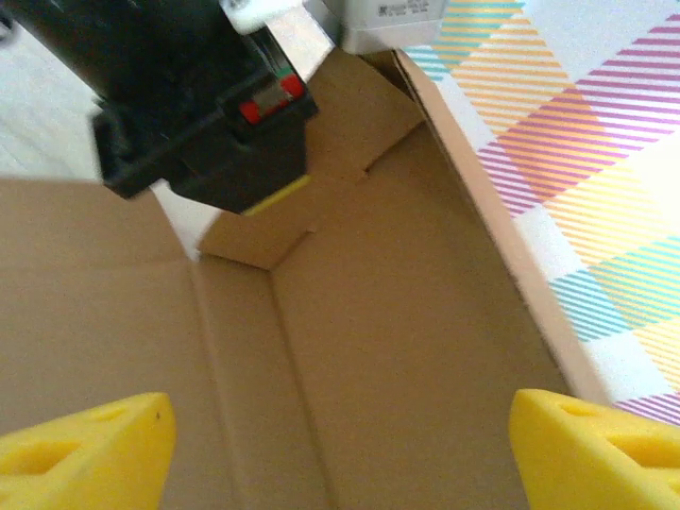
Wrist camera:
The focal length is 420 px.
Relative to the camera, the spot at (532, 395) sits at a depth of 9 cm.
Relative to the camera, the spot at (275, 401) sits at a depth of 26 cm.
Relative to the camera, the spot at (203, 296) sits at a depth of 26 cm.
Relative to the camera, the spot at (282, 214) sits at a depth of 24 cm.
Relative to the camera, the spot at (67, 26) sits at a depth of 11 cm.
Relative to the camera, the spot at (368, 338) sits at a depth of 23 cm.
